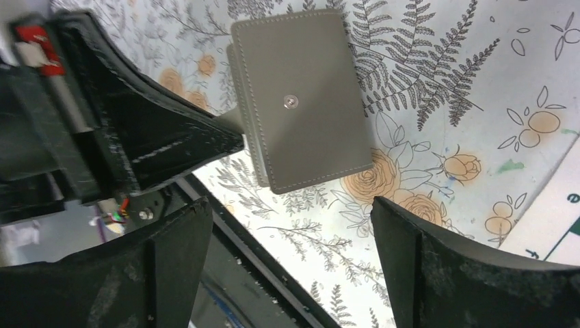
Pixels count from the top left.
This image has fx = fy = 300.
Question: Which way, right or left, should you tell someone standing in front of the camera and facing it to turn so the floral cloth at [468, 64] is straight ahead?
1) right
2) left
Answer: 2

Question: In a left-to-right scan of the image, is the floral cloth at [468, 64] met before or after the midpoint?
1) after
2) before
Answer: 1

